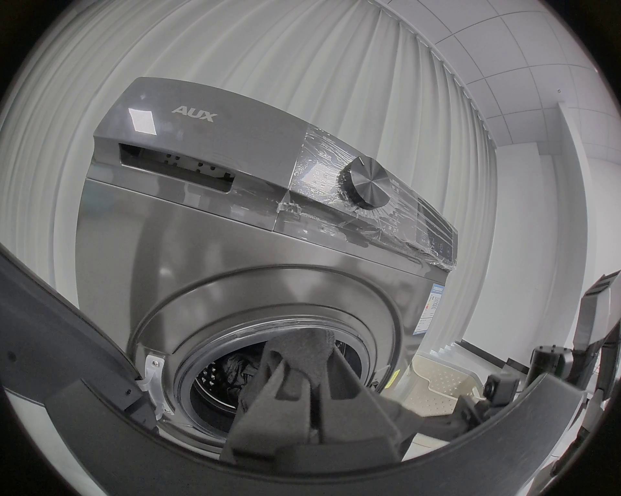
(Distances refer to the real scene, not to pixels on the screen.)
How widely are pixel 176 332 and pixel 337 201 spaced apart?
22.4 centimetres

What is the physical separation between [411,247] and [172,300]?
0.301 metres

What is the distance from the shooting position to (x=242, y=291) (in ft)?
0.526

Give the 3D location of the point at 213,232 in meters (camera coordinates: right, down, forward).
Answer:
(-0.086, -0.013, 0.135)

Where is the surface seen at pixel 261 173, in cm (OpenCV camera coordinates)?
(-4.2, -6.3, 13.3)

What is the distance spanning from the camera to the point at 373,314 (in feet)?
0.766

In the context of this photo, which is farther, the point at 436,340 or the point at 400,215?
the point at 436,340

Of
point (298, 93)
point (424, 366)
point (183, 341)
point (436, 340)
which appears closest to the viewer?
point (183, 341)

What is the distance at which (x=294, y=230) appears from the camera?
6.27 inches

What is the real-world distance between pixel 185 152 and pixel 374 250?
220mm

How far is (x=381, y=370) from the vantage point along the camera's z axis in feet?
0.912

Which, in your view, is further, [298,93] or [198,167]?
[298,93]

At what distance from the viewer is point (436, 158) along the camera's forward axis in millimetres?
808

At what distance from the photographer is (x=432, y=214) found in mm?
248

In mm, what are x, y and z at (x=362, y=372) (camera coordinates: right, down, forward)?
(94, 227, 252)

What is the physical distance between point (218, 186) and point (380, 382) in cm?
44.5

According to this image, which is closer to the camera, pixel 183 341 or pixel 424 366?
pixel 183 341

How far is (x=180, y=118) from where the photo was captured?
10.1cm

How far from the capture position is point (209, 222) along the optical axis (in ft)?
0.433

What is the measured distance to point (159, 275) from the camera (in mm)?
123

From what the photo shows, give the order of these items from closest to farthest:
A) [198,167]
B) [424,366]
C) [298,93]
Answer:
[198,167], [298,93], [424,366]

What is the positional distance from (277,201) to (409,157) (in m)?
0.914

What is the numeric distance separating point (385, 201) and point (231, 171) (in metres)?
0.158
